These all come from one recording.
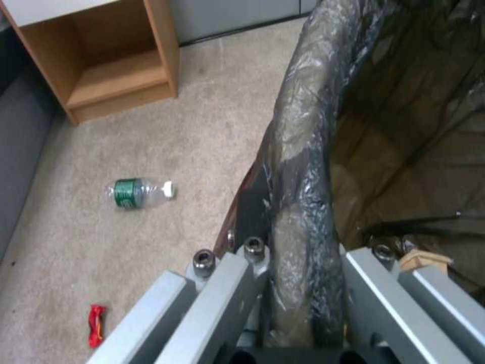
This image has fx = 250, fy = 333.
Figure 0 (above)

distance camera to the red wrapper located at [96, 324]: 0.50 m
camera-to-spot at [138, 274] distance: 0.55 m
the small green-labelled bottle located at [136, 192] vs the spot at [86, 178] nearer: the small green-labelled bottle located at [136, 192]
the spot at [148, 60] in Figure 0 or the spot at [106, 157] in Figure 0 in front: the spot at [106, 157] in Figure 0
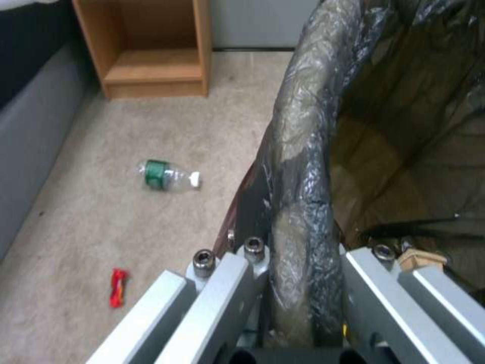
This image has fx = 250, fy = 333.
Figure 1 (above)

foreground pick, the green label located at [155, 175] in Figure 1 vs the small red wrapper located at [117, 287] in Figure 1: the small red wrapper
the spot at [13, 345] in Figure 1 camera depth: 0.48 m
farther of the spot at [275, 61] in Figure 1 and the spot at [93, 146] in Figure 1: the spot at [275, 61] in Figure 1
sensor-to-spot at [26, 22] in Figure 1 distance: 0.63 m
